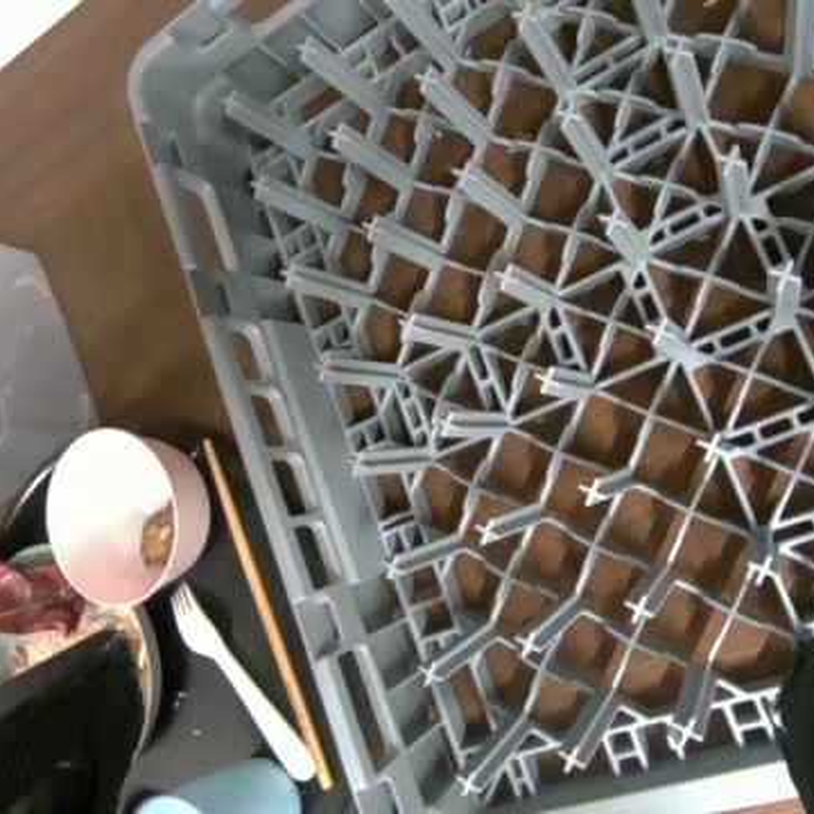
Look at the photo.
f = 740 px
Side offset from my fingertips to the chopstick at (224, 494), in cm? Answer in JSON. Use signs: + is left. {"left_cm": 15.9}
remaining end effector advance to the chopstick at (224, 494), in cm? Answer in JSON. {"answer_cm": 34.4}
